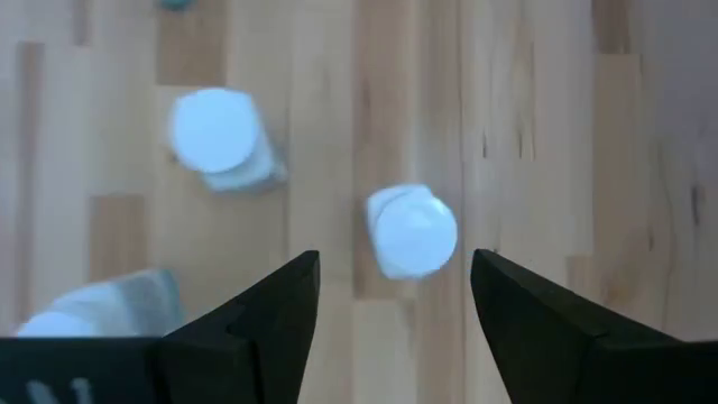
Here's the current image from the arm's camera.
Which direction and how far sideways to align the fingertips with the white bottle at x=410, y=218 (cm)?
It comes to 1.1 cm to the right.
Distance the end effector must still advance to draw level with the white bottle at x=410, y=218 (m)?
Around 0.062 m to go.
